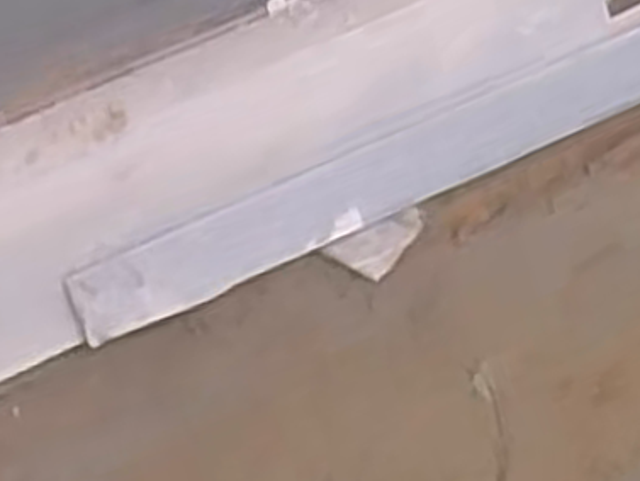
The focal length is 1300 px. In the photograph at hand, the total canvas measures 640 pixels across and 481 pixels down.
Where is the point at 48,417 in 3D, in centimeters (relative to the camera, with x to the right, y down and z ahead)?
(-30.6, 20.0, 148.8)

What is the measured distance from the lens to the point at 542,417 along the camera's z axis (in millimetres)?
1490

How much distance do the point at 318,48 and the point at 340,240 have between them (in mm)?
230

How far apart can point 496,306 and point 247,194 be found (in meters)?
0.327

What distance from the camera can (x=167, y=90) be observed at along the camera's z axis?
1546 millimetres

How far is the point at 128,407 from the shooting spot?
149.3 centimetres

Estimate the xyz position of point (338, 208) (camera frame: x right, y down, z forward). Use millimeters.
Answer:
(23, -38, 1593)

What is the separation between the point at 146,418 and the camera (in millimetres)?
1486

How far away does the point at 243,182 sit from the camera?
156.4cm

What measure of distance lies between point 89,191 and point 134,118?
0.325 feet

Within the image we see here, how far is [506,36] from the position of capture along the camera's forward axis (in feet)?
5.495

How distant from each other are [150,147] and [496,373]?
479 millimetres

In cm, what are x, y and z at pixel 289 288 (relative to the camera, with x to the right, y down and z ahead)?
(-3.6, 5.8, 157.4)

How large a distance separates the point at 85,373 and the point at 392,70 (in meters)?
0.517

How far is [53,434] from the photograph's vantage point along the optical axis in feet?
4.854

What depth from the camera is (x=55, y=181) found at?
149.8cm

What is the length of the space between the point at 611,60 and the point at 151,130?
0.611 m

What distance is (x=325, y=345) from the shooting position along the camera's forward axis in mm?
1542
